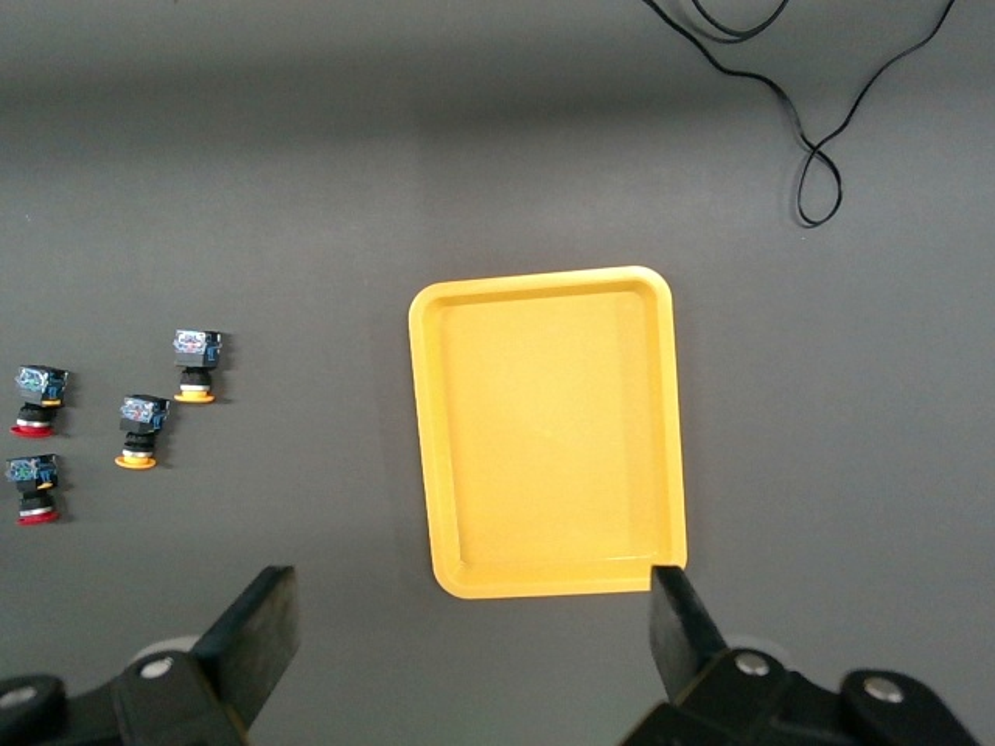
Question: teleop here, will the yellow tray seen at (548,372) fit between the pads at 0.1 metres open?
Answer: No

